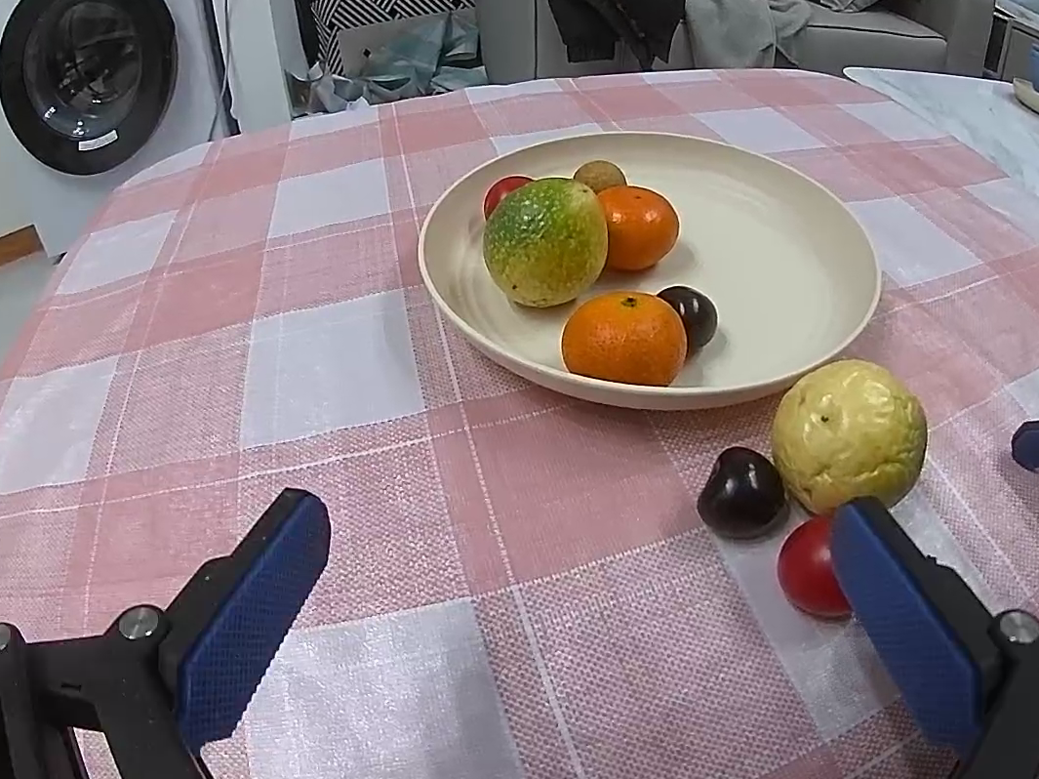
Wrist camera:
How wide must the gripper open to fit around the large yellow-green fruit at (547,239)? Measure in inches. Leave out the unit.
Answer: 1.9
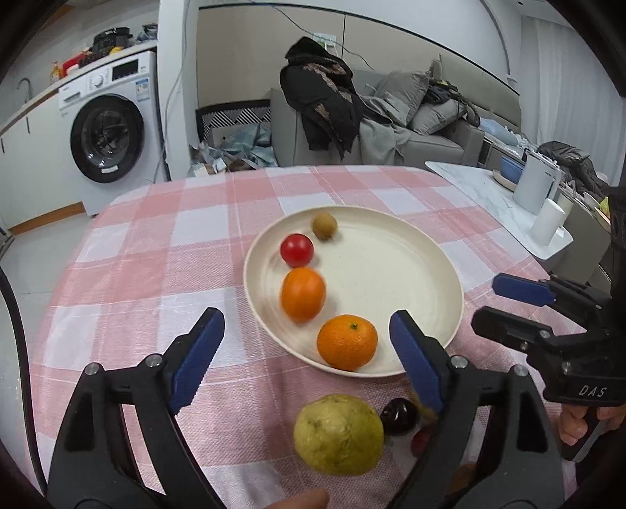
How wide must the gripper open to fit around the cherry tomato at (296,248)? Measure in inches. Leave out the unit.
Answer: 1.2
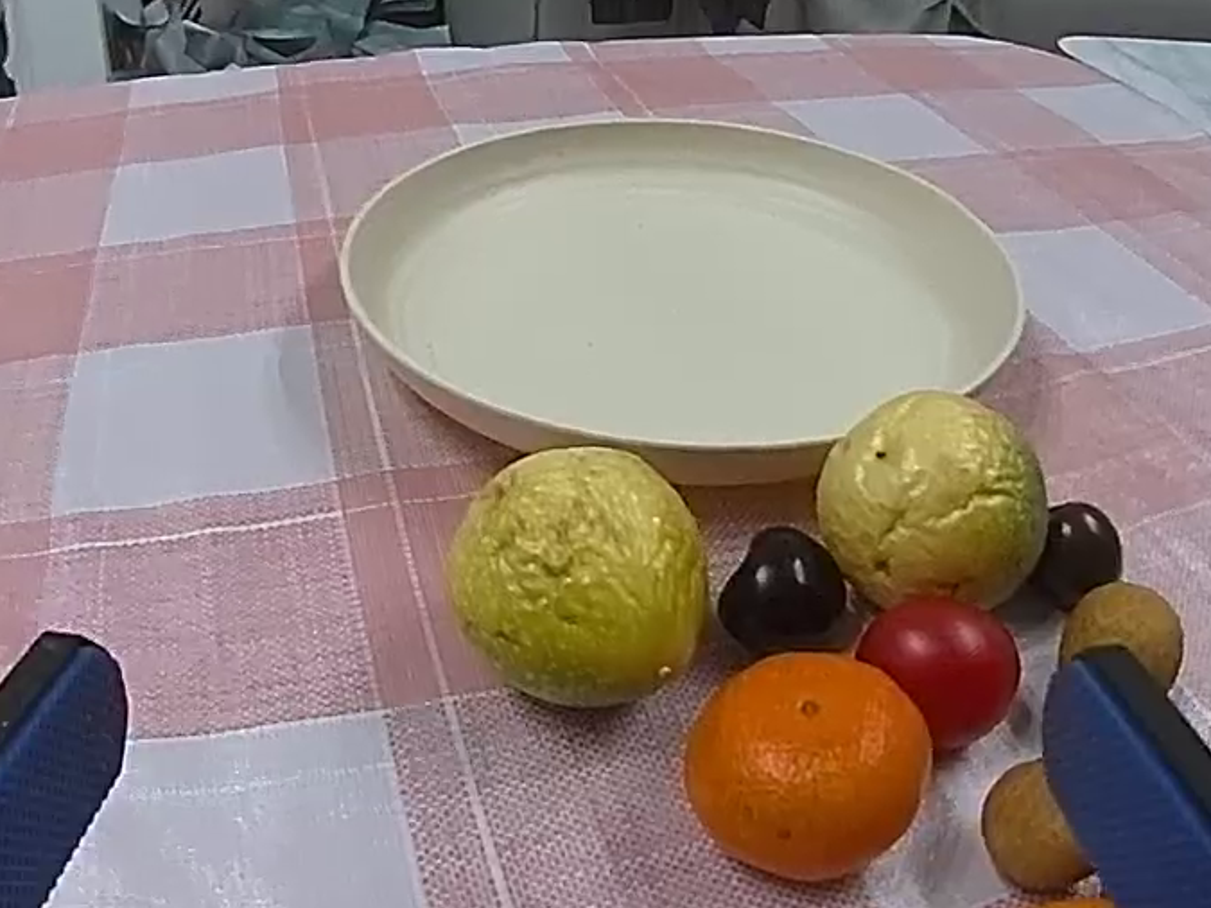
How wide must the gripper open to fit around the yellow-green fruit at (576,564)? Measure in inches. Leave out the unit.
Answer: 1.8
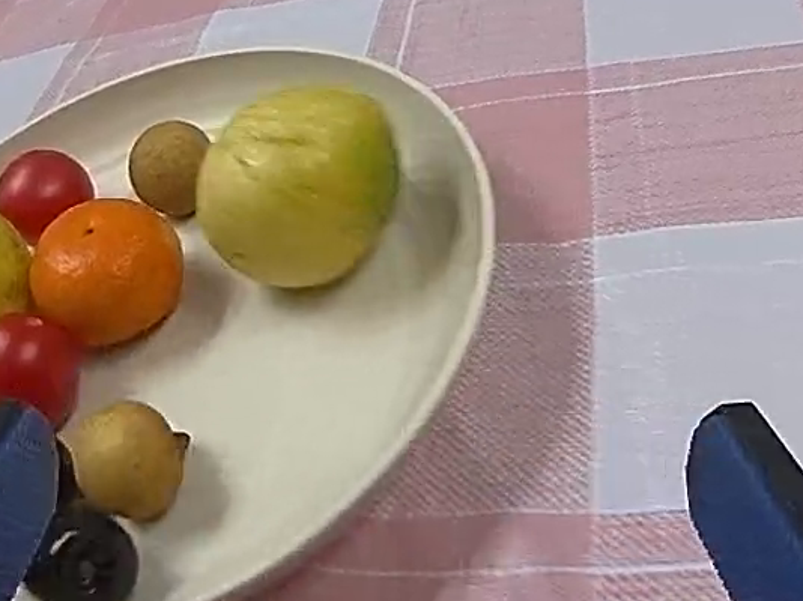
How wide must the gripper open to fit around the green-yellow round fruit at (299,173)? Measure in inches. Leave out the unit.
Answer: 1.9
